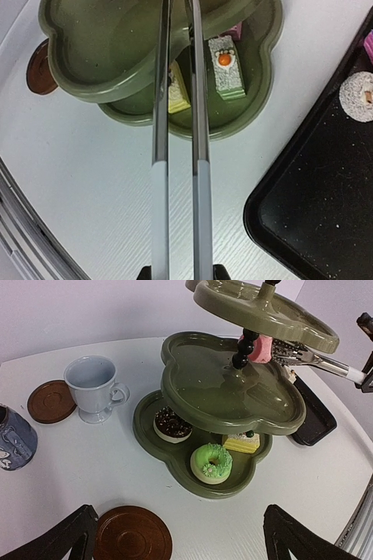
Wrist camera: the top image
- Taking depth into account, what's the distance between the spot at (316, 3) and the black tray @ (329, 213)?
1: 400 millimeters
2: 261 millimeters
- 2
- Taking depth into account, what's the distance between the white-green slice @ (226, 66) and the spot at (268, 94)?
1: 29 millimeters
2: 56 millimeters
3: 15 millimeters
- 2
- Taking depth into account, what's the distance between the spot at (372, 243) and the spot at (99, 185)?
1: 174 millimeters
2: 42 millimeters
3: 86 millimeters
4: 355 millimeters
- 4
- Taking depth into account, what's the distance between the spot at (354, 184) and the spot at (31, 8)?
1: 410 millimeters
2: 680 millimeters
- 2
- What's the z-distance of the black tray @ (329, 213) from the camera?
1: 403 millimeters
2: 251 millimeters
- 2
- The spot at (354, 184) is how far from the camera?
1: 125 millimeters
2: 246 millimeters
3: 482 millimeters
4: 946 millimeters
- 2
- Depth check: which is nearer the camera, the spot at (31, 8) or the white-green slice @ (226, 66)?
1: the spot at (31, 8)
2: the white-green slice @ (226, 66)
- 2
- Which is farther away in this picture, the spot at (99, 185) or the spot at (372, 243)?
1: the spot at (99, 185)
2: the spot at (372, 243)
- 1
